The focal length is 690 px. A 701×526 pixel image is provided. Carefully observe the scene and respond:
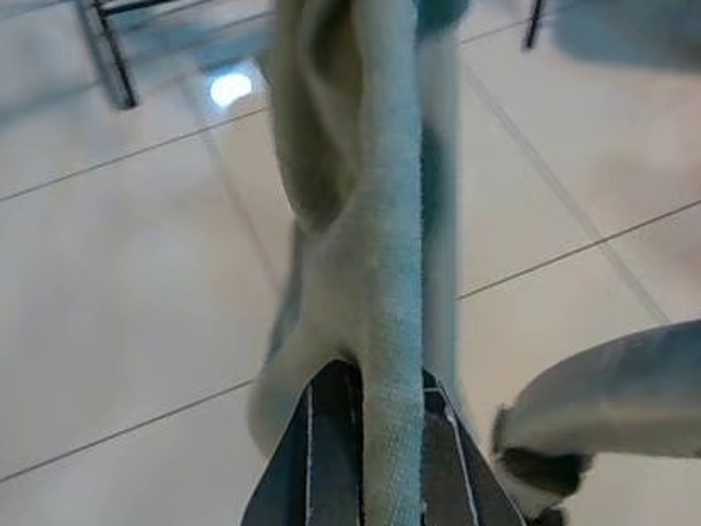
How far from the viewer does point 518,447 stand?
0.70m

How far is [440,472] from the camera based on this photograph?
0.244 ft

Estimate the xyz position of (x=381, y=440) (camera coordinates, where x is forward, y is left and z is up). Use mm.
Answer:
(72, -3, -19)

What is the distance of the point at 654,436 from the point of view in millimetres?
550

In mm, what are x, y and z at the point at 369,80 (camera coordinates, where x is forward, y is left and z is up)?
(90, -2, 23)

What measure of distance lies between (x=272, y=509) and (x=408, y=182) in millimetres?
41

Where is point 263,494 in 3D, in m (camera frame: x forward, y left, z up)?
(0.076, 0.010, -0.026)

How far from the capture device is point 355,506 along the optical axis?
70 mm

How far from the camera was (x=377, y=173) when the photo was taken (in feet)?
0.27

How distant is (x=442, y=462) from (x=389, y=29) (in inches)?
2.17

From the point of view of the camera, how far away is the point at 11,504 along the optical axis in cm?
96.2

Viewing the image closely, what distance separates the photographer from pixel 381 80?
0.290ft

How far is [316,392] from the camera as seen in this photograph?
84 millimetres

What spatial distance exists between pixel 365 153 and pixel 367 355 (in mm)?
26

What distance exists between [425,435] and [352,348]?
0.057ft

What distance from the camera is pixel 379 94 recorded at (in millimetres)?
88
